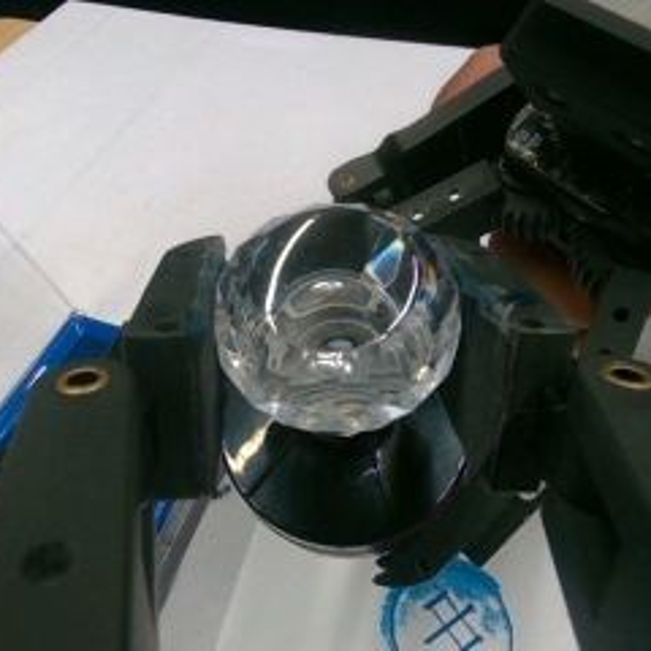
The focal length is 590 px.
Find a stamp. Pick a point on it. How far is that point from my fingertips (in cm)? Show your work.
Where the fingertips would meet: at (322, 300), depth ≈ 10.8 cm
Stamp: at (446, 617), depth ≈ 19.5 cm
Forward = object depth - fingertip depth = 19.5 - 10.8 = 8.7 cm
Right of the fingertips ≈ 4.5 cm
Down from the fingertips ≈ 10.1 cm
Total distance = sqrt(forward^2 + right^2 + down^2) = sqrt(8.7^2 + 4.5^2 + 10.1^2) = 14.1 cm
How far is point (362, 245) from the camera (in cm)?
9.2
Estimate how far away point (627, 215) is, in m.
0.129
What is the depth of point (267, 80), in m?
0.430
